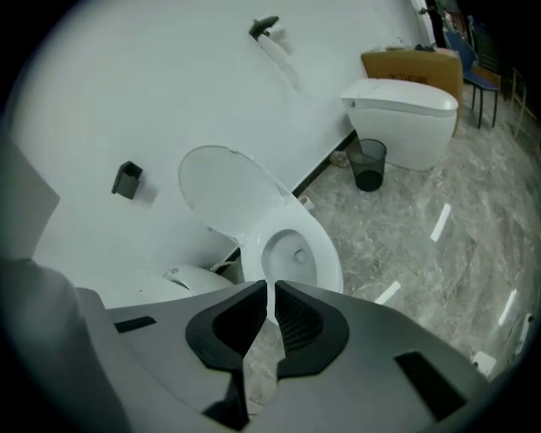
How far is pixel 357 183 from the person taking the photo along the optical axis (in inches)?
30.67

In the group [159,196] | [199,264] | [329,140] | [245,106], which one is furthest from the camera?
[199,264]

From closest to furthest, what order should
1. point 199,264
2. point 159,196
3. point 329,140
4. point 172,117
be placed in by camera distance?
1. point 172,117
2. point 159,196
3. point 329,140
4. point 199,264

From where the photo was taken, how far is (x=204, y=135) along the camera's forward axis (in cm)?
56.5

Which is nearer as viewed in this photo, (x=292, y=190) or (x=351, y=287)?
(x=351, y=287)

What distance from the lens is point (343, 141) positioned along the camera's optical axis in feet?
3.064

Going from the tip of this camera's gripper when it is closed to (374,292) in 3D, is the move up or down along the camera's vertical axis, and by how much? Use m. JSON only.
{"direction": "down", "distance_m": 0.316}

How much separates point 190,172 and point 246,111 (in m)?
0.478

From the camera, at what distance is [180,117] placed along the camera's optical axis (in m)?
0.458

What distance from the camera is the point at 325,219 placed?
850 mm

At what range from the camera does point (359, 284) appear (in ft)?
1.800

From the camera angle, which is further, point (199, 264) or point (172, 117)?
point (199, 264)

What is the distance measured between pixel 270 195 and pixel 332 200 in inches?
21.61

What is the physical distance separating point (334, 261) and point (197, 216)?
0.559 meters

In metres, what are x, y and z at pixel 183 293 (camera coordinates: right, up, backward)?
(-0.516, -0.438, -0.591)

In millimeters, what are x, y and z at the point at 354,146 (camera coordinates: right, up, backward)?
(529, 464, -664)

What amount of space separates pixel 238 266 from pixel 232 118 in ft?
3.804

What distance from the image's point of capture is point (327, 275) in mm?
354

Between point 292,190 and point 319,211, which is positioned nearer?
point 319,211

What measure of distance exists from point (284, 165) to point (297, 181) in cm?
19.4

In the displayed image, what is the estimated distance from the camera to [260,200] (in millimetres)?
567

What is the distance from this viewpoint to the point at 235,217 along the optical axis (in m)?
0.571

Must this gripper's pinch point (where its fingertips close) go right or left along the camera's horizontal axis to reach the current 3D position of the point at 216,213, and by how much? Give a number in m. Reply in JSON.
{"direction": "left", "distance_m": 0.238}

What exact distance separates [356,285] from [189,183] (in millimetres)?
927

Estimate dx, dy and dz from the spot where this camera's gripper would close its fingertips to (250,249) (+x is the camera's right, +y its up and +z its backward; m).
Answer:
(-0.093, -0.087, -0.472)

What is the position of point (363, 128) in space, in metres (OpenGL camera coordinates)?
(0.603, 0.603, -0.625)

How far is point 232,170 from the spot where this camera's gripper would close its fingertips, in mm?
468
